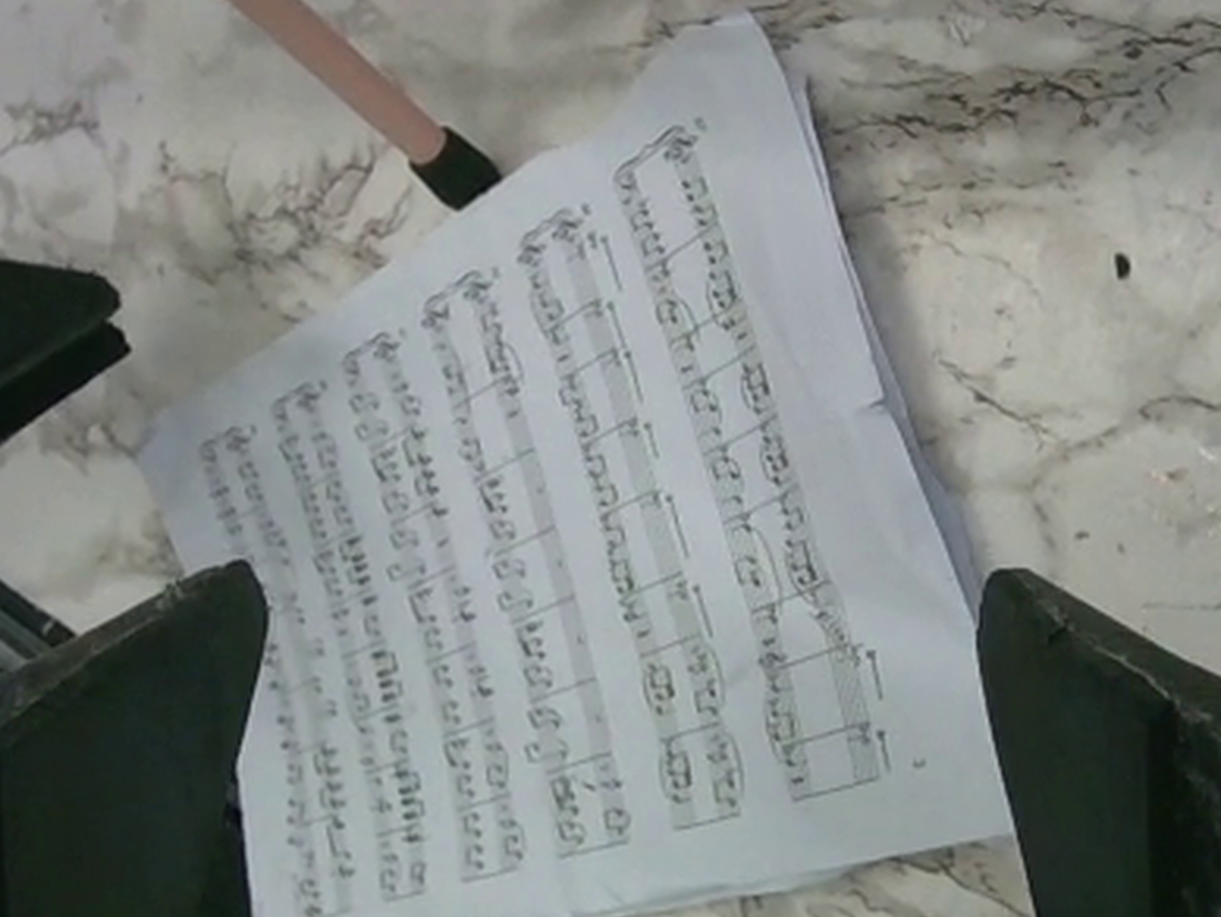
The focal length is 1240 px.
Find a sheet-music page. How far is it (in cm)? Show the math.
Location: (572, 497)
Edges: (479, 202), (646, 905)
Apparent span = √((646 - 479)² + (905 - 202)²) = 723 px
Real span ≈ 21.0 cm
Distance = focal length × real span / apparent span = 1240 × 21.0 / 723 = 36.0 cm
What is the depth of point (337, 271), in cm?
44.0
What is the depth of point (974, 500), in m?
0.282
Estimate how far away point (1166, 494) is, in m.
0.255
